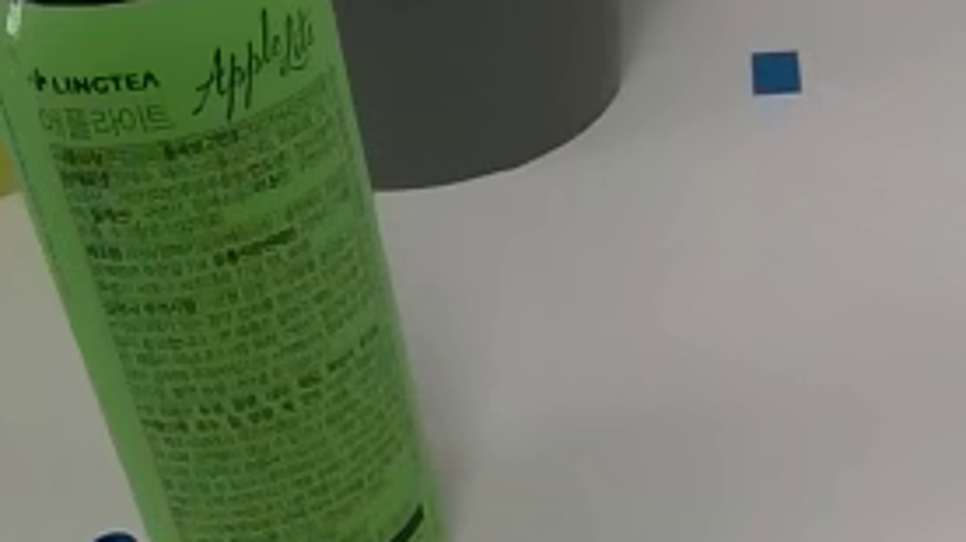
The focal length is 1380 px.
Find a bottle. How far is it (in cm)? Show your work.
Position in the image: (197, 197)
Edges: (35, 223), (358, 131)
Size in pixels = √((358 - 35)² + (223 - 131)²) = 336 px
Real size ≈ 6.0 cm
Distance = focal length × real size / size in pixels = 1380 × 6.0 / 336 = 24.6 cm
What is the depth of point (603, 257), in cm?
44.3
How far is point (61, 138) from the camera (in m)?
0.23
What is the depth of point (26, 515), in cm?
35.5
